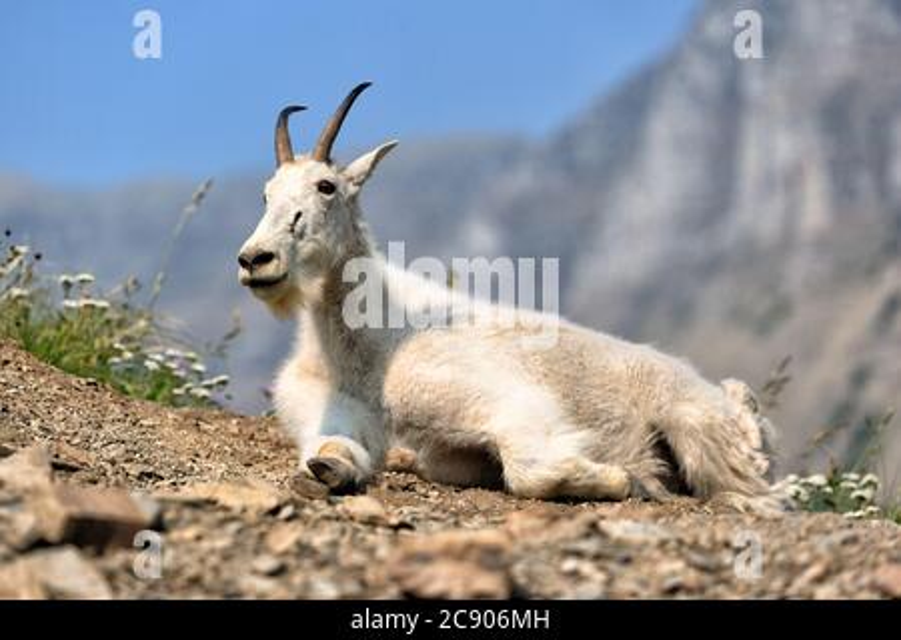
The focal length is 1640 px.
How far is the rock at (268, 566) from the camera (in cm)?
553.1
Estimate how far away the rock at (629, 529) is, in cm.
613.3
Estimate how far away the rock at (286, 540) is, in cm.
580.1
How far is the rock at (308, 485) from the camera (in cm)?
834.4
